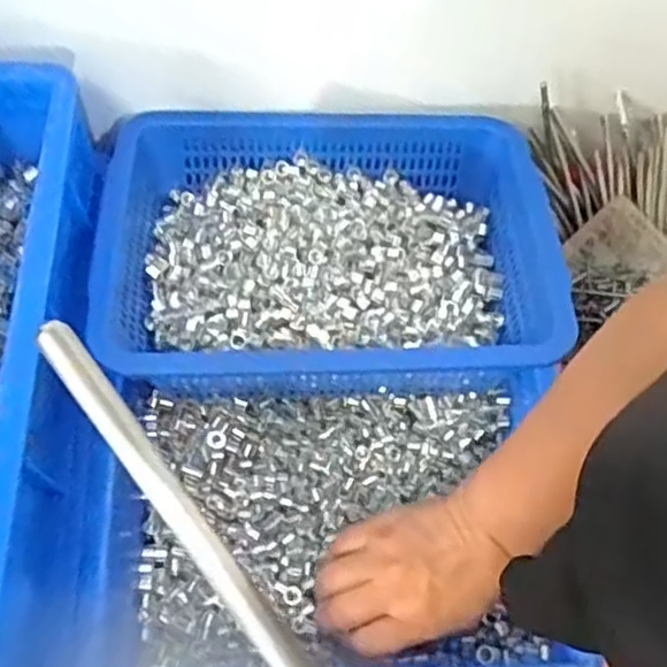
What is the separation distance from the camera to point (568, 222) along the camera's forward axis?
672 mm

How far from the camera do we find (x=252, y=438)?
58.7 cm

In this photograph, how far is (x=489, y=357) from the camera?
0.485m

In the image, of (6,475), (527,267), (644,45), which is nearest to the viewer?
(6,475)

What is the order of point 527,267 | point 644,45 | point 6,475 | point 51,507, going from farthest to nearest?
1. point 644,45
2. point 527,267
3. point 51,507
4. point 6,475

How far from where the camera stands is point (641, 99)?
2.173 ft

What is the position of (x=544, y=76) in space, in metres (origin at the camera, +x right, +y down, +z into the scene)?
(0.174, -0.211, 0.638)

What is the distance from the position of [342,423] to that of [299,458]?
0.041m

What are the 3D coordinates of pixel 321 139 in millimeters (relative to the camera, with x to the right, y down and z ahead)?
(-9, -151, 611)

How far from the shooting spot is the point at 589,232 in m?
0.665

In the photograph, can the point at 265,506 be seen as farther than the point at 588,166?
No

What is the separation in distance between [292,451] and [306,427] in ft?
0.068

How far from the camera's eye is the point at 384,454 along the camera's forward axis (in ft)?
1.938

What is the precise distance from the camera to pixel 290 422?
58.8cm

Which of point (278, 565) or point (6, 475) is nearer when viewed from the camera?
point (6, 475)

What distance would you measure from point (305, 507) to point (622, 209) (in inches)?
14.18

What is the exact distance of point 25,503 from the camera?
1.530 ft

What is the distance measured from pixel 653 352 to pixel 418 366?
0.156 m

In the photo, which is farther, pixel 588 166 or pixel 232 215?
pixel 588 166

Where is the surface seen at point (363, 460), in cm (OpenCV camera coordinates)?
(2.3, 9.6, 59.2)

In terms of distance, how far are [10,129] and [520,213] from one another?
1.208 ft

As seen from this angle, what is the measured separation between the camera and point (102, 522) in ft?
1.599

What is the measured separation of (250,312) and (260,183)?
0.110 metres
